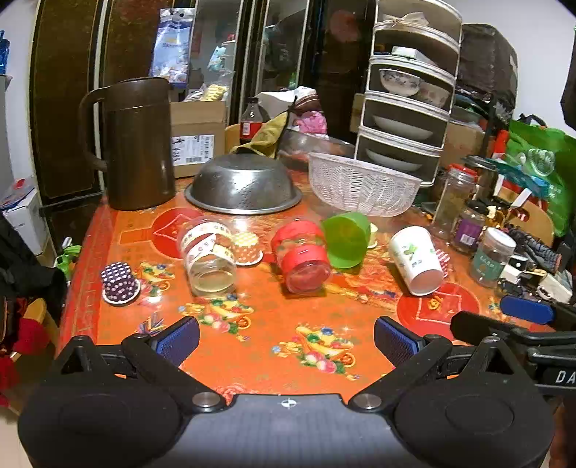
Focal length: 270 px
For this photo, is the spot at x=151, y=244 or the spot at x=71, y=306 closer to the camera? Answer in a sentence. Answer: Of the two, the spot at x=151, y=244 and the spot at x=71, y=306, the one nearest the camera is the spot at x=71, y=306.
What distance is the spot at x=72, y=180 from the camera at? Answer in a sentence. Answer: The distance between the camera and the spot at x=72, y=180 comes out to 86.0 centimeters.
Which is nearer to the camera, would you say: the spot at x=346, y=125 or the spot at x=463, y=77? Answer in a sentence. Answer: Weighing the spot at x=346, y=125 against the spot at x=463, y=77 for camera distance, the nearer is the spot at x=463, y=77.
